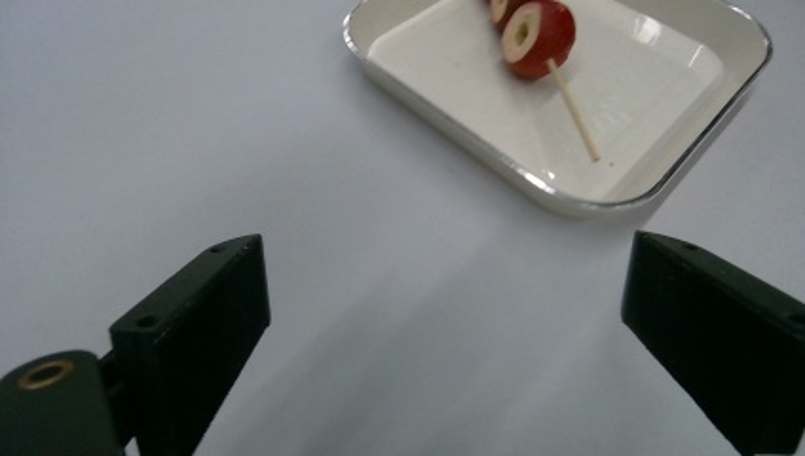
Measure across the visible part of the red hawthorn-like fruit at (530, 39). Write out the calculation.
True span ≈ 3.0 cm
Opposite edges: (502, 39), (574, 39)
Apparent span = 574 − 502 = 72 px
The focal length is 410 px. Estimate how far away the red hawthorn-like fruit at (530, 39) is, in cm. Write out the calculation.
Depth = focal length × true span ÷ apparent span = 410 × 3.0 ÷ 72 = 17.1 cm
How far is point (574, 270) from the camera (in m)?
0.145
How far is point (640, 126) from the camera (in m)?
0.177
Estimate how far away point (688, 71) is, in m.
0.194
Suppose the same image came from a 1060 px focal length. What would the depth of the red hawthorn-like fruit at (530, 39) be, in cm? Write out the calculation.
Depth = focal length × true span ÷ apparent span = 1060 × 3.0 ÷ 72 = 44.2 cm
